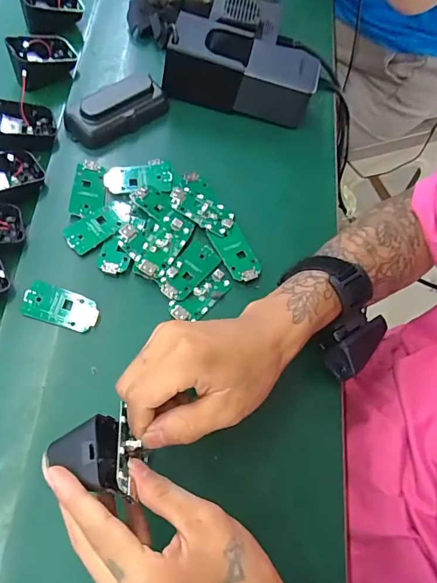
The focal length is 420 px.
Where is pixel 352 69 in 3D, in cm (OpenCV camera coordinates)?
(19.8, -33.5, 70.4)

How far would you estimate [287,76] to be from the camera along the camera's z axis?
0.45m

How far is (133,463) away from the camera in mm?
249

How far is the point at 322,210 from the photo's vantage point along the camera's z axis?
1.469 ft

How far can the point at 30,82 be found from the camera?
0.45m

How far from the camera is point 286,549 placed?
302 millimetres

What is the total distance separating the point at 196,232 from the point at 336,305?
147 millimetres

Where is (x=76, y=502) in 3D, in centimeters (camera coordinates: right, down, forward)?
(-7.5, 11.2, 20.4)

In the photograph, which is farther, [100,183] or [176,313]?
[100,183]

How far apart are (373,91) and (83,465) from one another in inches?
28.26

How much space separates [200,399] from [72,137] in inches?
12.42

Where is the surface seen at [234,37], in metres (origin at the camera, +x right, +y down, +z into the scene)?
(0.012, -0.255, 0.456)

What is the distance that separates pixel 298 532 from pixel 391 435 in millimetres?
137

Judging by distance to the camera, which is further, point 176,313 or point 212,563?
point 176,313

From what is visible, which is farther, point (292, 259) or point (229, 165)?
point (229, 165)

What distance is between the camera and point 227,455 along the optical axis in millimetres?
330

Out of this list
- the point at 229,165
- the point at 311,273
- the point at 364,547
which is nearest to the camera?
the point at 311,273

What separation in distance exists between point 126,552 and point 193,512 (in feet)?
0.16

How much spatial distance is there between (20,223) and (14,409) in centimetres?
17.1

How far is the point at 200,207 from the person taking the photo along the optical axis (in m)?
0.41

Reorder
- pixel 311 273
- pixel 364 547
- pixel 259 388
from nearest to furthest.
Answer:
1. pixel 259 388
2. pixel 311 273
3. pixel 364 547

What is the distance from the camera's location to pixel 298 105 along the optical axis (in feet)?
1.54

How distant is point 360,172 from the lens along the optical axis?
887mm
